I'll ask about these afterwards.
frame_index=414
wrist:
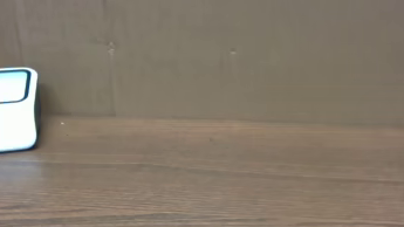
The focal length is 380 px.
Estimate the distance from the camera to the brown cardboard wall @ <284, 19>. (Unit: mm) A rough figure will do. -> 565 mm
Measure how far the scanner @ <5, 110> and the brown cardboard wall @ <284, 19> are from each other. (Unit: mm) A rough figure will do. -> 412 mm
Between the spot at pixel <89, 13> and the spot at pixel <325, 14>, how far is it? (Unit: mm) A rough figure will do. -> 348 mm
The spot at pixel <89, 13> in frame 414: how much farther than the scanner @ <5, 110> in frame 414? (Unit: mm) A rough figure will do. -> 79 mm
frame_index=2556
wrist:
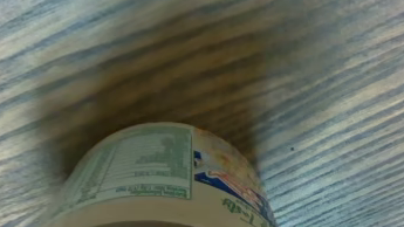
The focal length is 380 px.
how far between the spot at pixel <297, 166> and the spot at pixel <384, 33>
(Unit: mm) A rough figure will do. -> 49 mm
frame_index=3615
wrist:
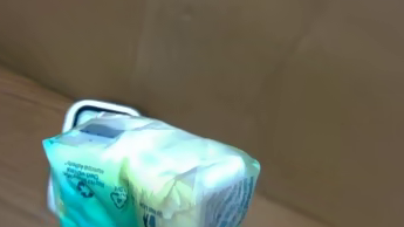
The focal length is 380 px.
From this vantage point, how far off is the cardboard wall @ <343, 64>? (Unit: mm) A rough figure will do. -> 332 mm
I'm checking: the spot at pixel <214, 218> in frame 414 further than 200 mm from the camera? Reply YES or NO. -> YES
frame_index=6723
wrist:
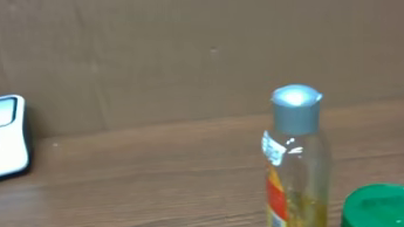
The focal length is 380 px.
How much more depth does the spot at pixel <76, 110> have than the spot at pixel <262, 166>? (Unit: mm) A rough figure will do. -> 147 mm
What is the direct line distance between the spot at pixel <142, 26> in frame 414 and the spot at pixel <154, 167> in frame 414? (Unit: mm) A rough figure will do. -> 224 mm
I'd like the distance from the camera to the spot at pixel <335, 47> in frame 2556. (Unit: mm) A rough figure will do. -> 118 mm
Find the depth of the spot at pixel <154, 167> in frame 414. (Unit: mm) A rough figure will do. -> 492 mm
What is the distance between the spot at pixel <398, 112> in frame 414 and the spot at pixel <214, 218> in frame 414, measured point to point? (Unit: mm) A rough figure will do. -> 382 mm
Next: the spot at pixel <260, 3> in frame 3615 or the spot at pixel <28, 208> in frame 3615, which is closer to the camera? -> the spot at pixel <260, 3> in frame 3615
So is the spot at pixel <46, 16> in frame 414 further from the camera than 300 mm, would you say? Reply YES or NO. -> YES
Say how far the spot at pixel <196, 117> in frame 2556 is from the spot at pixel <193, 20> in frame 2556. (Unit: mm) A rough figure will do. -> 30 mm
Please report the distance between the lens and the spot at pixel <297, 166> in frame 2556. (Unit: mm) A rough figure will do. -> 129 mm
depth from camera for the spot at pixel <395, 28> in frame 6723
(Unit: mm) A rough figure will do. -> 584 mm
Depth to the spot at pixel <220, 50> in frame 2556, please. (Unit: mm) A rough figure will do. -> 117 mm
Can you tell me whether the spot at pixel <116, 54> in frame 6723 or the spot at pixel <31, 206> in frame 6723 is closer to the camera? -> the spot at pixel <31, 206> in frame 6723
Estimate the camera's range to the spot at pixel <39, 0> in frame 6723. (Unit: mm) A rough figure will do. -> 563 mm
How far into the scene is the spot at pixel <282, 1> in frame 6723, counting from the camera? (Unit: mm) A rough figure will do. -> 567 mm
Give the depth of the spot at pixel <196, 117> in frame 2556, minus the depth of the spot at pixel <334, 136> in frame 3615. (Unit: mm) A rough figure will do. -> -274 mm
